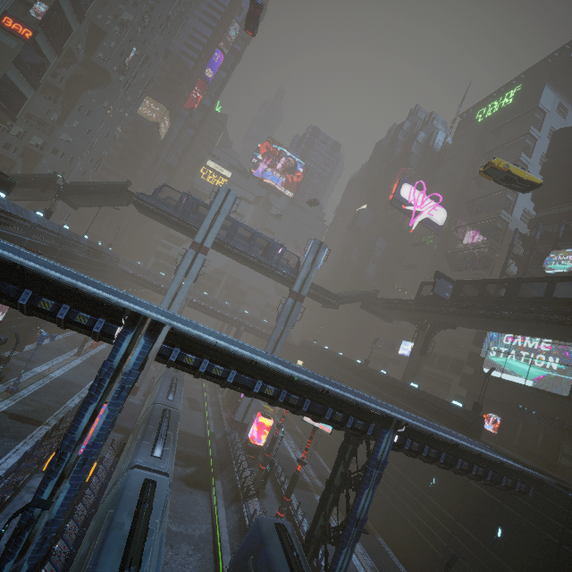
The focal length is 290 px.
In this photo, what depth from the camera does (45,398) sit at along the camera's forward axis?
2486 centimetres

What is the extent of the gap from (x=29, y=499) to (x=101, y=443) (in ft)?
30.0

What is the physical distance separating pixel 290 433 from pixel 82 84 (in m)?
70.4

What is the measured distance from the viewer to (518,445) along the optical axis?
29.6m

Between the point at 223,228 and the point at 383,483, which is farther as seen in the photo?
the point at 223,228

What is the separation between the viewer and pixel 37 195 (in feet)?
111

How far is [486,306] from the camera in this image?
28.6 meters

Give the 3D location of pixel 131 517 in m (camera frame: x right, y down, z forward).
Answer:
(-7.09, 10.62, 13.15)

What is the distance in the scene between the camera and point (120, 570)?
873cm

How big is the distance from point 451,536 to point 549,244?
119ft

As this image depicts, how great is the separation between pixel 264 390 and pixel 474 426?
74.1 feet

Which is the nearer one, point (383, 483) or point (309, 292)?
point (383, 483)

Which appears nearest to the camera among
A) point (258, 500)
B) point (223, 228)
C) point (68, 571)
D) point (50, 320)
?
point (50, 320)

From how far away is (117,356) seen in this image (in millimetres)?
11656

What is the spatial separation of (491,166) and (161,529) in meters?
35.1

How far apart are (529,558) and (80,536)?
25.9 metres

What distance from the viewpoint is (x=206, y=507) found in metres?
22.3

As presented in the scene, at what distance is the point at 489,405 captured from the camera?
35.2m

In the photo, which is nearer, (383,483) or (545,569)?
(545,569)

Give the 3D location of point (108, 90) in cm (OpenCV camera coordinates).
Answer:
(-3253, -3580, 5244)

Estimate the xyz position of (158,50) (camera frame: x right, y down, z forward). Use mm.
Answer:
(-27039, -49998, 60719)

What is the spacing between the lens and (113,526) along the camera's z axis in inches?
444

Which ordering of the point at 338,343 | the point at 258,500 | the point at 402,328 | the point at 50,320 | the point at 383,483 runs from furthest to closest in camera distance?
the point at 338,343 → the point at 402,328 → the point at 383,483 → the point at 258,500 → the point at 50,320
